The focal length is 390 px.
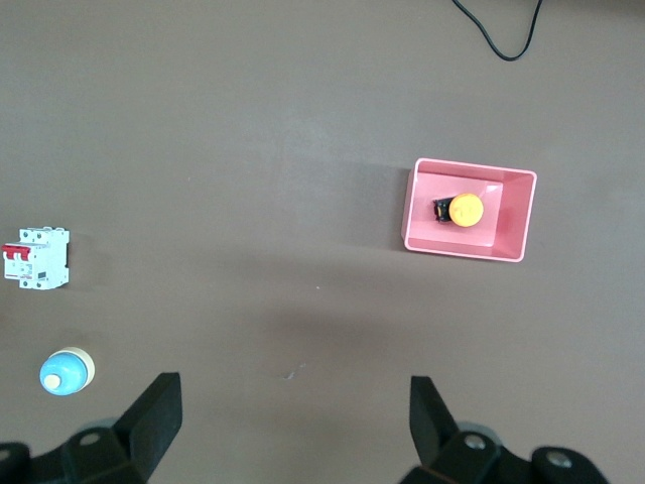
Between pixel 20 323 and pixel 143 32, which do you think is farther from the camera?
pixel 20 323

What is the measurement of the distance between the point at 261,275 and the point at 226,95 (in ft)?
0.809

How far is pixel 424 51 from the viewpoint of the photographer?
506 millimetres

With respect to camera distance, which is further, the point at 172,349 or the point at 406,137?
the point at 172,349

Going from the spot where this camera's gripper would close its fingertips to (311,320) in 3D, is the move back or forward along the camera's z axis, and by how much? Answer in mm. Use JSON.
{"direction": "forward", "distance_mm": 385}

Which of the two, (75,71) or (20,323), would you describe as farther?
(20,323)

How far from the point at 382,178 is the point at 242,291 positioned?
248mm

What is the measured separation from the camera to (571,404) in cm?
56.0

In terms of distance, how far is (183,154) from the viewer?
524 mm

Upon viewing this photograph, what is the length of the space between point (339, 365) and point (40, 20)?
0.611 m

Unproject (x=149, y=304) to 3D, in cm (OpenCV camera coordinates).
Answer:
(-24.8, 8.5, 54.9)

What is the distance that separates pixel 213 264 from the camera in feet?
1.777

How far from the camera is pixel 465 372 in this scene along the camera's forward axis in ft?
1.823

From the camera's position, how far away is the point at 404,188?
0.527 meters

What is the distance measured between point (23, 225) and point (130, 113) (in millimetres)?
219

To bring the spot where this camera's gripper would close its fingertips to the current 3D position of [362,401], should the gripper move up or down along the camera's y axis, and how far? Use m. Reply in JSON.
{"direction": "down", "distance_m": 0.169}

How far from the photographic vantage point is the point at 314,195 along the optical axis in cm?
52.9

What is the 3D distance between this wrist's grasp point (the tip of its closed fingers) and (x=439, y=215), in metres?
0.373

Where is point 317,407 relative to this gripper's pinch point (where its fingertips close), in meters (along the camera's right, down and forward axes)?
(0.001, 0.179, 0.400)

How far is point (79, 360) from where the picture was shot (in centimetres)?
53.7

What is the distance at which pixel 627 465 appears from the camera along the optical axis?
1.866 feet

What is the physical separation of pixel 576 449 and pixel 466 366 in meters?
0.211

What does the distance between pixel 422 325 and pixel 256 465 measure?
1.060ft

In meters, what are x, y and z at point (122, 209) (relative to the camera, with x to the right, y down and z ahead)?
(-0.279, -0.047, 0.534)

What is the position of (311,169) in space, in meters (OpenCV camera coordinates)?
(-0.018, -0.099, 0.525)
